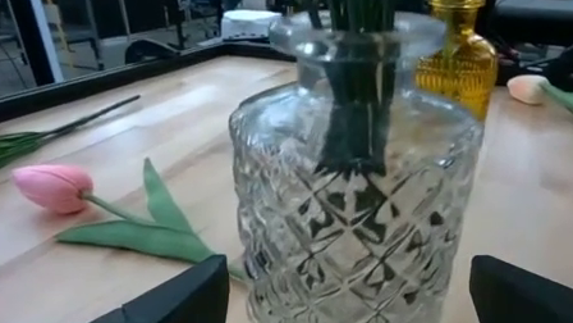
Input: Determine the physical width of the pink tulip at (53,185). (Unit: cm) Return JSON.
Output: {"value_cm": 2.8}
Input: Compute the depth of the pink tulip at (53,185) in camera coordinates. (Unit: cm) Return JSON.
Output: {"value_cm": 25.4}
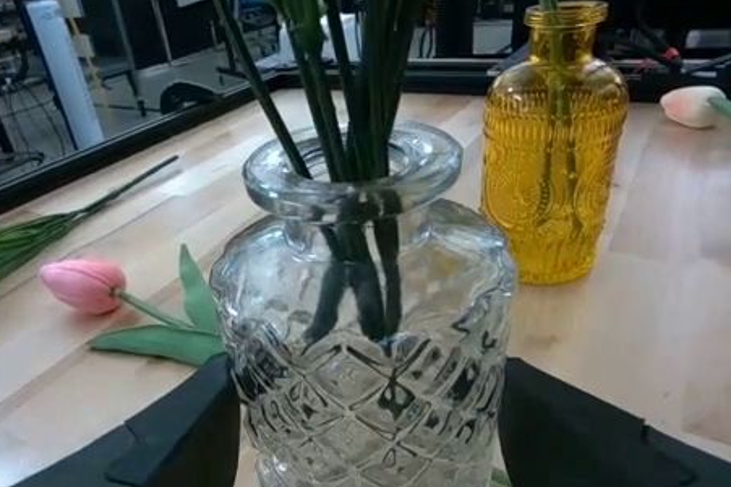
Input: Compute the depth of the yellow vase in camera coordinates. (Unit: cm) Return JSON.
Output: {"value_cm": 23.2}
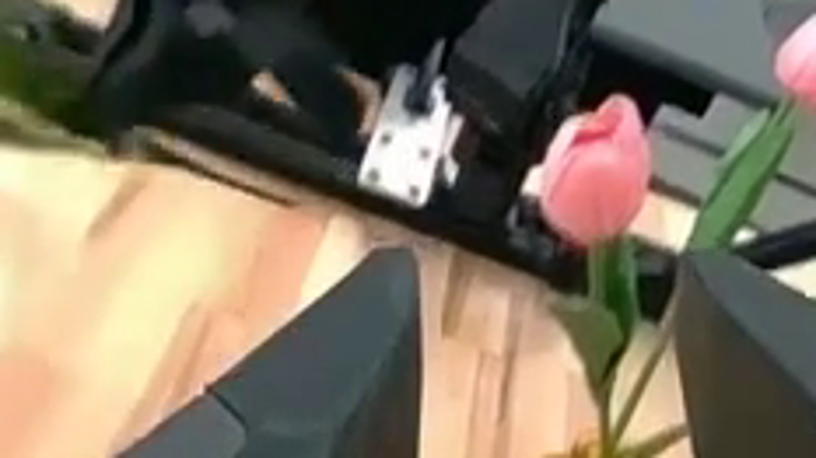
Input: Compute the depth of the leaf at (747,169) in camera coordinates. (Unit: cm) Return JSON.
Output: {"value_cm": 45.2}
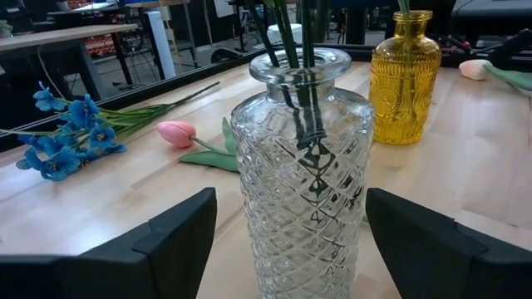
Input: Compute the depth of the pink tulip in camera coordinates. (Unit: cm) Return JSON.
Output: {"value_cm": 31.5}
